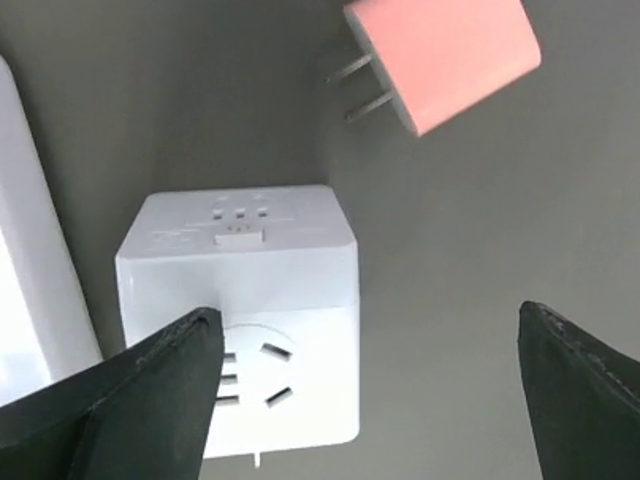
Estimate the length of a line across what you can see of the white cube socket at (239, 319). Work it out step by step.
Real size: about 7.7 cm
Endpoints: (233, 191), (246, 454)
Apparent size = sqrt((246 - 233)^2 + (454 - 191)^2) = 263 px
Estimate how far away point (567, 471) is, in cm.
10.9
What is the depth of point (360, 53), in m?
0.193
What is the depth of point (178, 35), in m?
0.182
